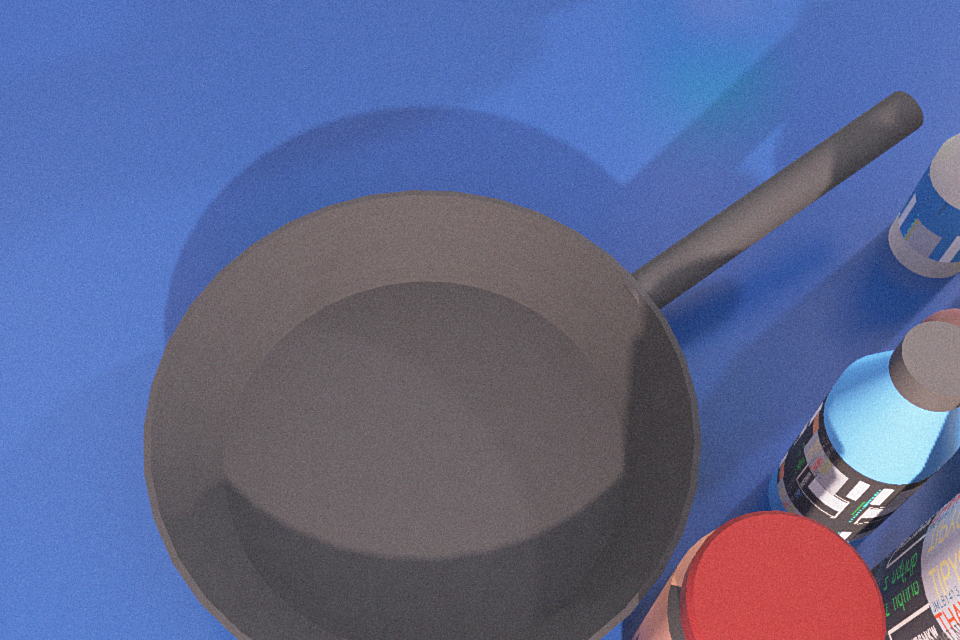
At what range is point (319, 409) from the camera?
51.5 centimetres

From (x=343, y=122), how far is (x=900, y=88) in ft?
1.06

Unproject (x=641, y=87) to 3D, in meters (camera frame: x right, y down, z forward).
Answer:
(0.093, -0.134, 0.628)

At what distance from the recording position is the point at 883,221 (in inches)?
23.07

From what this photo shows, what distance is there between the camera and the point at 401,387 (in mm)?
522

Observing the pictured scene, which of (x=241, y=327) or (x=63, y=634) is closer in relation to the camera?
(x=63, y=634)

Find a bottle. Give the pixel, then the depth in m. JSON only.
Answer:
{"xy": [876, 435], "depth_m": 0.405}

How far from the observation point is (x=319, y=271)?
0.53 meters

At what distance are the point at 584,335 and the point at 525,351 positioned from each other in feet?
0.10

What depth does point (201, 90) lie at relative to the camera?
2.021 feet

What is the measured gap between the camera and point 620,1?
662 millimetres

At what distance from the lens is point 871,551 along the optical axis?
0.49 metres

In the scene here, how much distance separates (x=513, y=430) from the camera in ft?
1.68

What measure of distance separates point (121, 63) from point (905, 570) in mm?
489

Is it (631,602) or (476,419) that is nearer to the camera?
(631,602)

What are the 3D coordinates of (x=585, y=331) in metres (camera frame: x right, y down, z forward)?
(0.052, 0.006, 0.531)

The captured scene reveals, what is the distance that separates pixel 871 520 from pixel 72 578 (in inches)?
13.56

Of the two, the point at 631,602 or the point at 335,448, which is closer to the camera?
the point at 631,602
